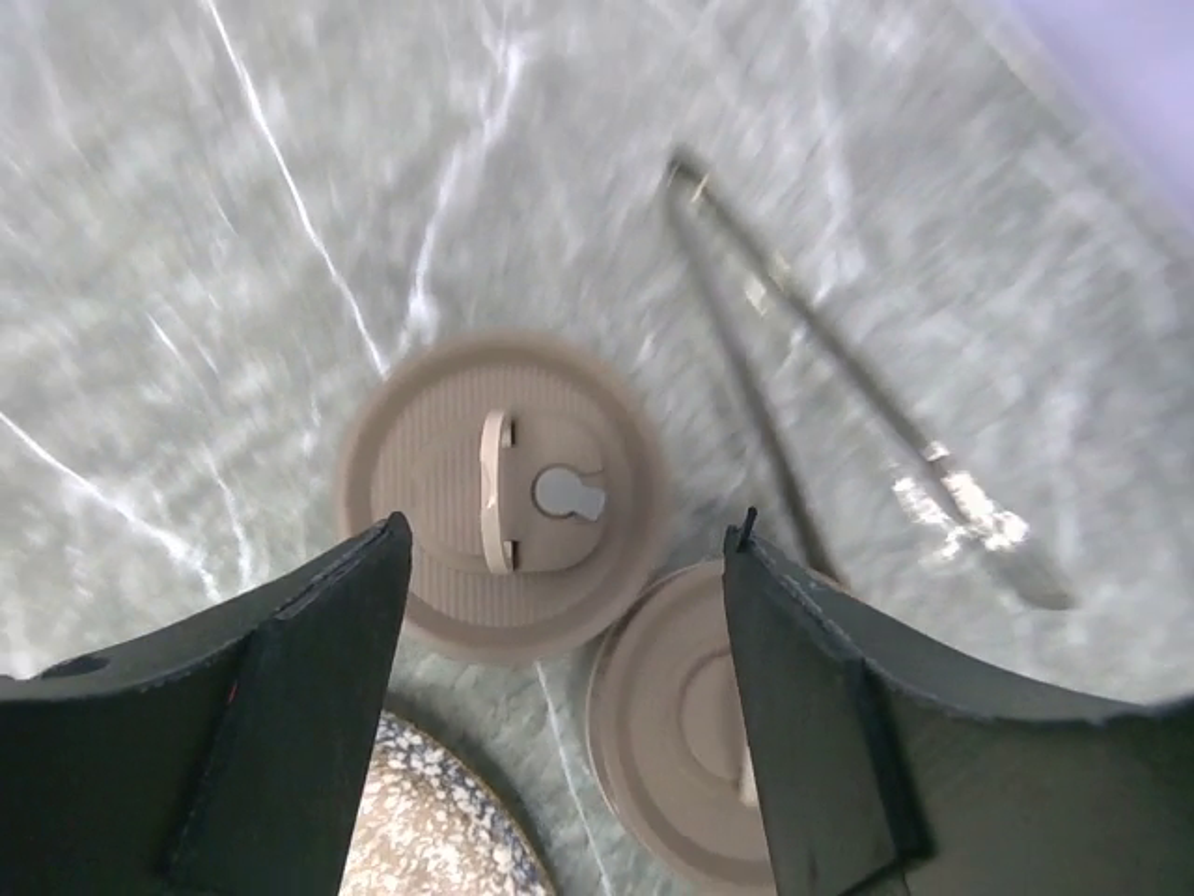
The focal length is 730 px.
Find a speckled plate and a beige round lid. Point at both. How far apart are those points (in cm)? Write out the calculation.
Speckled plate: pixel (433, 835), depth ≈ 27.8 cm
Beige round lid: pixel (515, 452), depth ≈ 25.4 cm
Offset in the image plane ≈ 15.1 cm
Depth offset = 27.8 - 25.4 = 2.4 cm
Distance = √(offset in the image plane² + depth offset²) = √(15.1² + 2.4²) = 15.3 cm
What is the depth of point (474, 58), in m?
0.35
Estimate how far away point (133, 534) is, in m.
0.29
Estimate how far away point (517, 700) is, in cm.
30.5
